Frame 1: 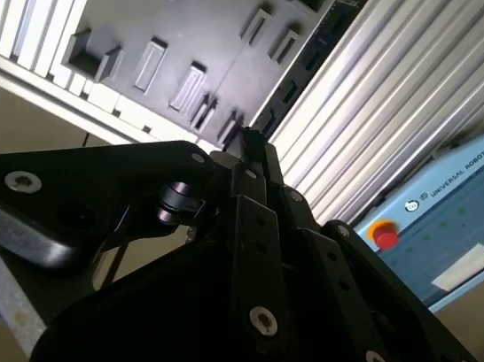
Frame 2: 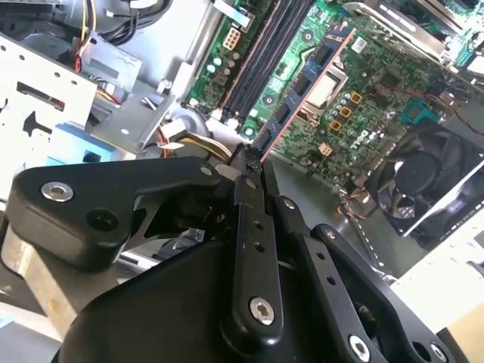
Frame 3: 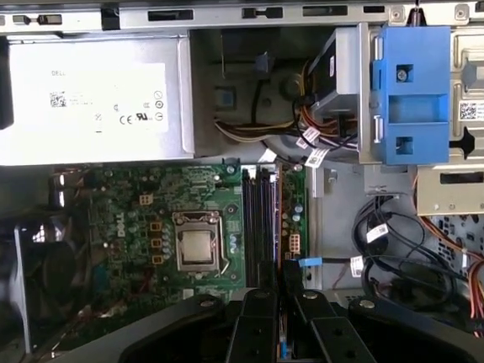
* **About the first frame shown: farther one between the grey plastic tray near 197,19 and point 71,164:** the grey plastic tray near 197,19
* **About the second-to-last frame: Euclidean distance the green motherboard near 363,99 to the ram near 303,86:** 8 inches
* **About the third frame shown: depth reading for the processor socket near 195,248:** 14 inches
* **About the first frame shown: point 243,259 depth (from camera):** 3 inches
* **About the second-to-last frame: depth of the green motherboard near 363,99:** 13 inches
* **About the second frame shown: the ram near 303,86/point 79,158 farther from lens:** point 79,158
